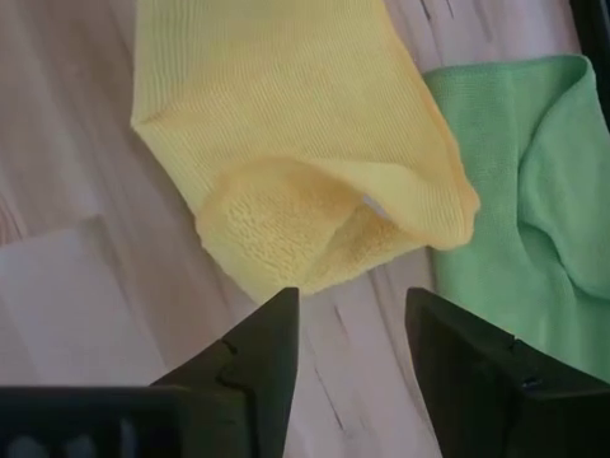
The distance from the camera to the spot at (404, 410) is 23.3 centimeters.
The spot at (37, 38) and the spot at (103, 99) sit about 3.2 centimeters from each other.
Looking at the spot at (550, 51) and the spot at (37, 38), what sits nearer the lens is the spot at (37, 38).
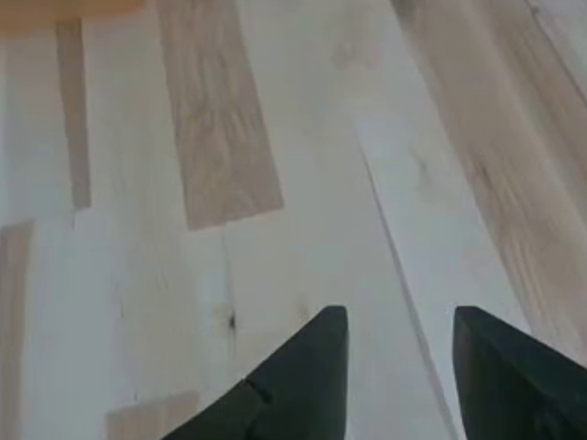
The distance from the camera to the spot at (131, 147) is 30.5 centimeters.
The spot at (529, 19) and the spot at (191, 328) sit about 24.9 centimeters from each other.
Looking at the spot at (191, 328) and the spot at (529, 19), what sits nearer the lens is the spot at (191, 328).
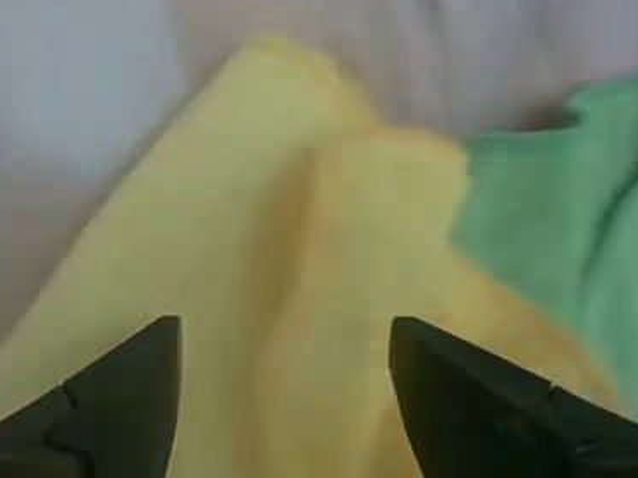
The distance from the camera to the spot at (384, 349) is 14.2 centimeters.
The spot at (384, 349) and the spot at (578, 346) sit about 9.7 centimeters from each other.
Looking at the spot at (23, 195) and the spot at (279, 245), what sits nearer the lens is the spot at (23, 195).
